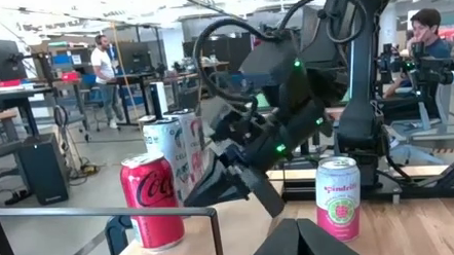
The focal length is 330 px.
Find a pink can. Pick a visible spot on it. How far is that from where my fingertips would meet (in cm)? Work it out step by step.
Where the fingertips would meet: pixel (298, 234), depth ≈ 11.0 cm
Pink can: pixel (339, 175), depth ≈ 47.4 cm
Ahead = object depth - fingertip depth = 47.4 - 11.0 = 36.4 cm
Right of the fingertips ≈ 9.3 cm
Down from the fingertips ≈ -2.1 cm
Distance = sqrt(ahead^2 + right^2 + down^2) = sqrt(36.4^2 + 9.3^2 + (-2.1)^2) = 37.6 cm
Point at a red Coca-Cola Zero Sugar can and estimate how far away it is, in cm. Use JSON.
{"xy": [147, 177], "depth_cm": 42.7}
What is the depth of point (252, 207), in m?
0.57
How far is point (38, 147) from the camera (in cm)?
283.4
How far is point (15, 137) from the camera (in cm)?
322.7
